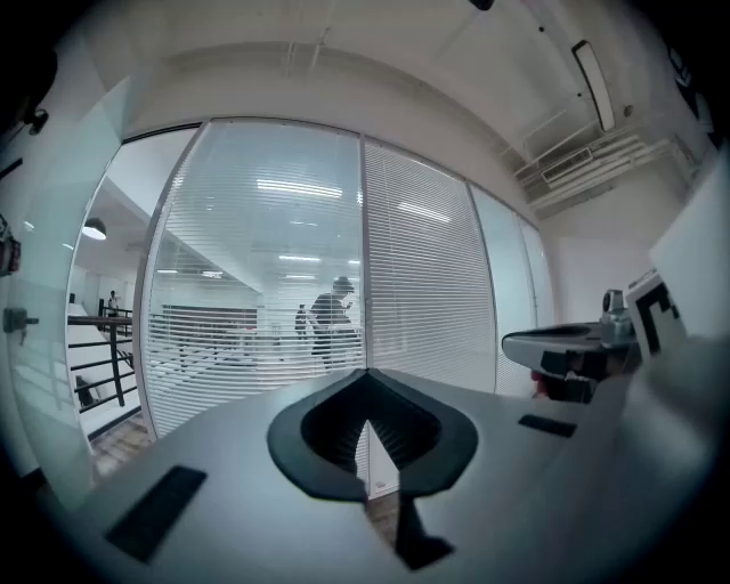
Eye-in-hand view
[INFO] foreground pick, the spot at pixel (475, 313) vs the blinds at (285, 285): The blinds at (285, 285).
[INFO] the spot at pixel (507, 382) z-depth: 1085 mm.
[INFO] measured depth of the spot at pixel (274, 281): 653 mm.
